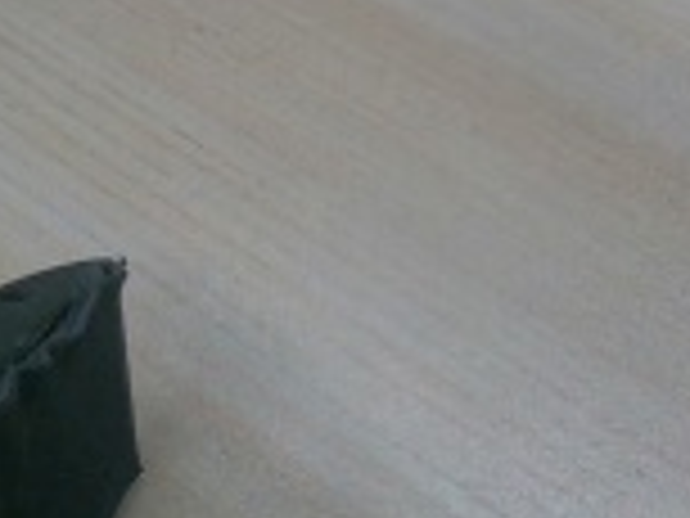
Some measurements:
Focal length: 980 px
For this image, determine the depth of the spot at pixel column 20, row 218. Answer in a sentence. I'd estimate 12.3 centimetres.
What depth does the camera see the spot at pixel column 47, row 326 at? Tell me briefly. About 7.8 centimetres from the camera.
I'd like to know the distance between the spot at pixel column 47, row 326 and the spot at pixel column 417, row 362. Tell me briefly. 4.5 centimetres or so.
